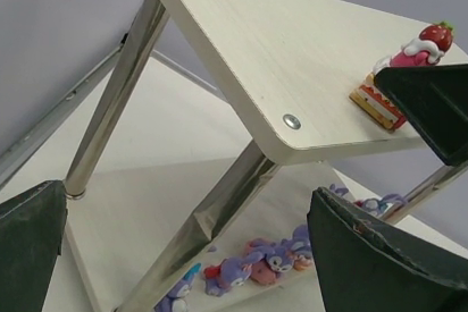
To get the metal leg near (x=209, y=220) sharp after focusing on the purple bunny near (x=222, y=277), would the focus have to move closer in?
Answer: yes
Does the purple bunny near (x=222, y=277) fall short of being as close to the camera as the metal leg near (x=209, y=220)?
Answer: yes
